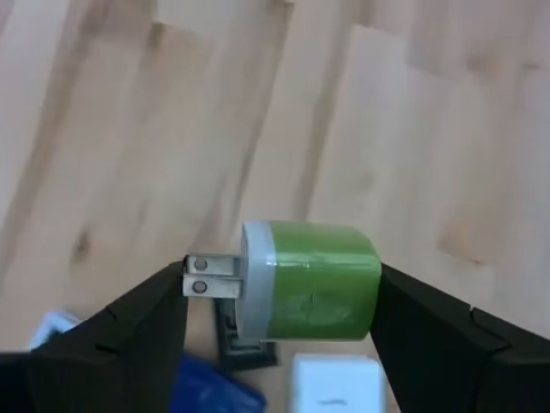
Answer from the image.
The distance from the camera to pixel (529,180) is 27 cm.
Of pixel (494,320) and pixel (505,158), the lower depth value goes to pixel (494,320).
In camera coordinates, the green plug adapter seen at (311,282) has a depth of 9 cm.
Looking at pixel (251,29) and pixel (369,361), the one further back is pixel (251,29).
